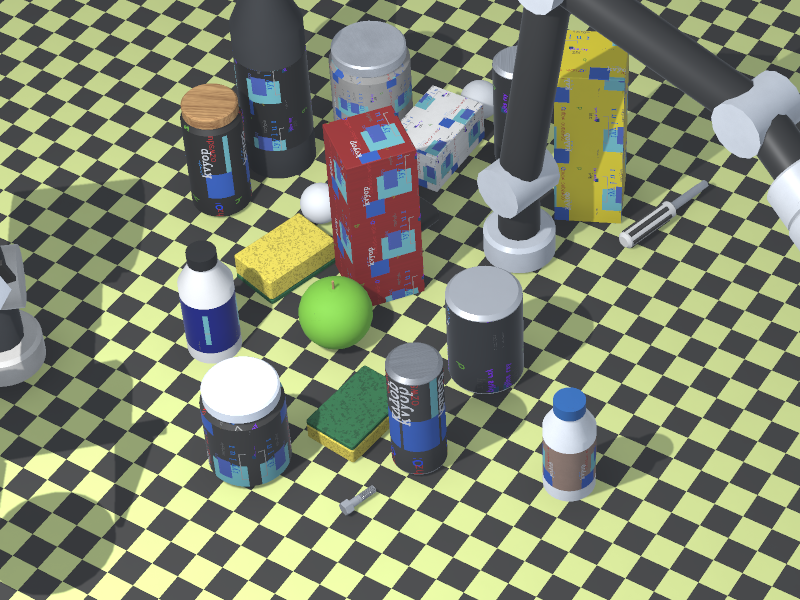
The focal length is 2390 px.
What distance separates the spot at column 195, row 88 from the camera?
2.44 meters
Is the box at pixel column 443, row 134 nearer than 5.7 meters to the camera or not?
yes
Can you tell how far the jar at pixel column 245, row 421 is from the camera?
2.18 meters
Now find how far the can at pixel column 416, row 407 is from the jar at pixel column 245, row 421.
0.16 meters
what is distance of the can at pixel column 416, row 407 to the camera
2.18 meters
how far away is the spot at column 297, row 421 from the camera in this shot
2.31 meters
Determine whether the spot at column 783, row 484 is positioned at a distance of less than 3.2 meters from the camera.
yes
